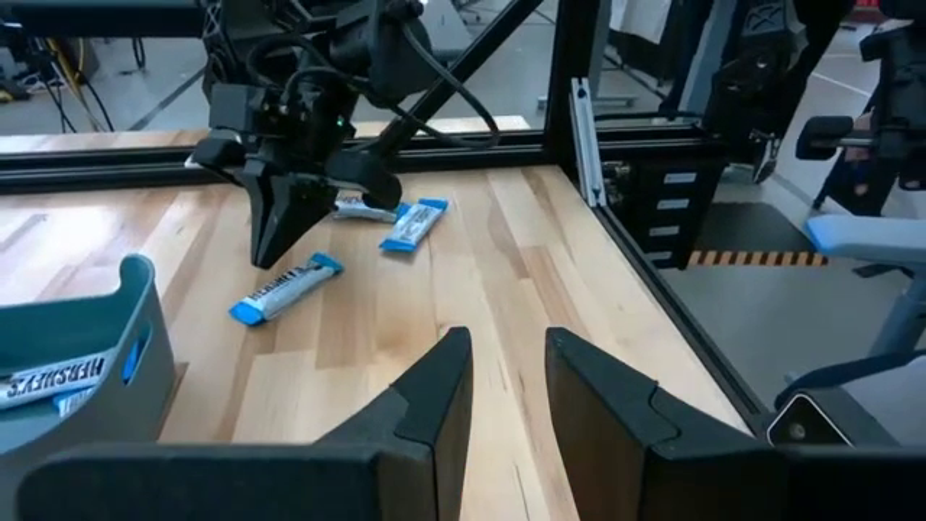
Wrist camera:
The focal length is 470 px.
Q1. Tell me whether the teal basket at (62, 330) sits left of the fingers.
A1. Yes

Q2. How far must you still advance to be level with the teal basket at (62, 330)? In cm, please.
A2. 17.5

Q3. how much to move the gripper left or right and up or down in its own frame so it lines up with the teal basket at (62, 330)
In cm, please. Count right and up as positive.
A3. -27.7, -9.0

